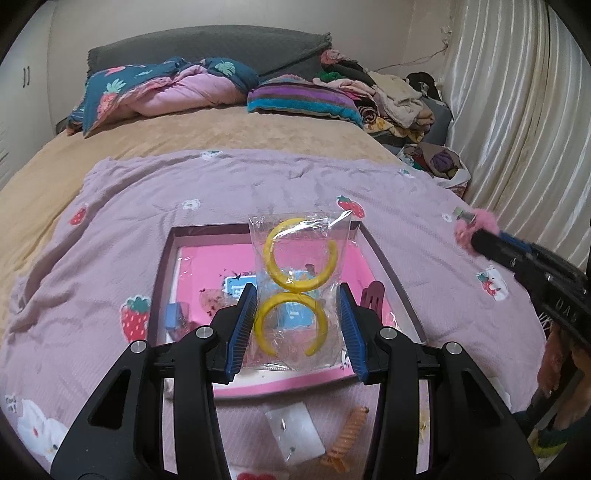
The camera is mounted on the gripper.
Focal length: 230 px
(1) Estimate the extra distance from the camera to the surface at (473,194) compared with the surface at (299,290).
Solution: around 115 centimetres
(2) Of the two, the surface at (397,305) and the surface at (204,355), which one is farther back?
Solution: the surface at (397,305)
(3) Could you tell me how far apart the surface at (204,355) and the surface at (379,314) really are?
Solution: around 26 centimetres
(4) What's the camera's distance to the surface at (414,299)?
Solution: around 30 centimetres
